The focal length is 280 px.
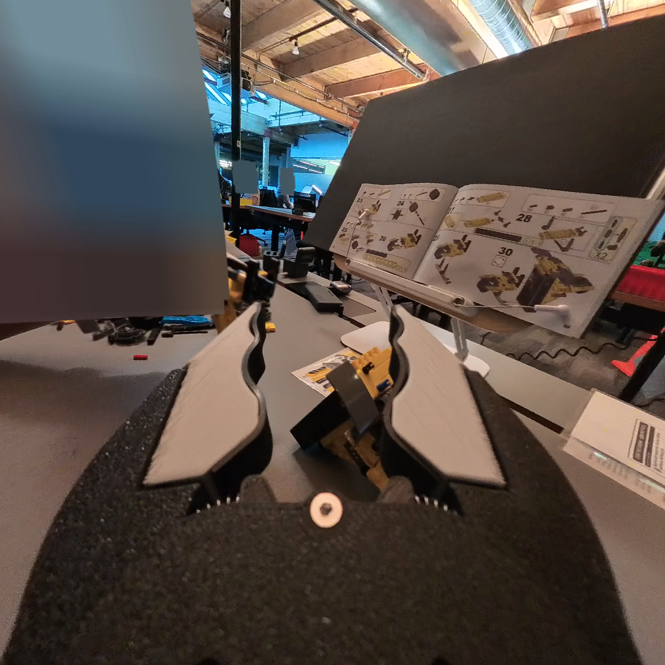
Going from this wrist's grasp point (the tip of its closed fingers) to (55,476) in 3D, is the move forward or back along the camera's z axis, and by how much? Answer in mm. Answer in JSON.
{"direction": "forward", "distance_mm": 66}

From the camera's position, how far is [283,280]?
0.793m

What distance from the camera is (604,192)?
0.251 m

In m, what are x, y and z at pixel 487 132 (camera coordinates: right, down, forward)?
(0.186, -0.240, 0.335)

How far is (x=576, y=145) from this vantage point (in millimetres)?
271

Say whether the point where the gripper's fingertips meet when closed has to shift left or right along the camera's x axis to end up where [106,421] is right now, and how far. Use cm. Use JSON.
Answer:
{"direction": "left", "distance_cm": 22.0}

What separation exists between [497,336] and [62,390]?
2981 millimetres

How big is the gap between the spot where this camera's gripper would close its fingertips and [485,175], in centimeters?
30.1

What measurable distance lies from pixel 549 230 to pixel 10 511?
1.621 ft

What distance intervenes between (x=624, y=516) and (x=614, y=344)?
3.622 m

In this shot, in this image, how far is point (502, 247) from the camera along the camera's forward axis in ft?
0.970

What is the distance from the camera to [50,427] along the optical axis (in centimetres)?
25.6

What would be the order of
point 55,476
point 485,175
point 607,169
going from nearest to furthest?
point 55,476 → point 607,169 → point 485,175

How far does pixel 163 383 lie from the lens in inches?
3.33

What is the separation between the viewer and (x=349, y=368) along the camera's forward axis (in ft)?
0.623

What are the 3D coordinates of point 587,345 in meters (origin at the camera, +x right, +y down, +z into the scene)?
(2.494, 0.130, 2.728)

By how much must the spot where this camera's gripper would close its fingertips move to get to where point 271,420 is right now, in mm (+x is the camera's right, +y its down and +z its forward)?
(-66, 110, 150)

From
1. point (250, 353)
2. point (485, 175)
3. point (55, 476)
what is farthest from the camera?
point (485, 175)

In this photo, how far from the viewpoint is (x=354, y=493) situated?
239mm

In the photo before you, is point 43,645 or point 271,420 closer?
point 43,645

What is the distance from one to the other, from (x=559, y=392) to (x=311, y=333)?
41.0cm

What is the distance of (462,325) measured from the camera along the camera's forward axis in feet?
1.290

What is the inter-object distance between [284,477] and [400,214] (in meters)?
0.360

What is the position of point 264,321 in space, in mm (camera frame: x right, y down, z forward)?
(-33, -5, 135)

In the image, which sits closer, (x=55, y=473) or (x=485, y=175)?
(x=55, y=473)

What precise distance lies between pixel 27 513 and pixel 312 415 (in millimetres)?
206

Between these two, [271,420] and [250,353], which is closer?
[250,353]
